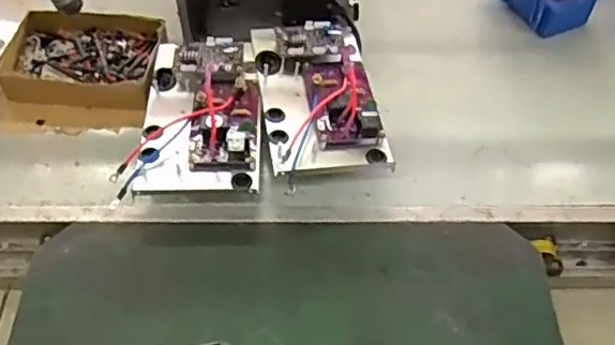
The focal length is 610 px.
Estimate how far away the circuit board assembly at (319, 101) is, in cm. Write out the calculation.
Edge pixels: (256, 28), (292, 194)
Real size ≈ 22.4 cm
Apparent size = √((292 − 256)² + (194 − 28)²) = 170 px
Distance = focal length × real size / apparent size = 610 × 22.4 / 170 = 80.4 cm
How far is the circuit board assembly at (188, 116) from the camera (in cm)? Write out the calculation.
Edge pixels: (186, 43), (186, 191)
Real size ≈ 19.1 cm
Apparent size = 191 − 43 = 148 px
Distance = focal length × real size / apparent size = 610 × 19.1 / 148 = 78.7 cm
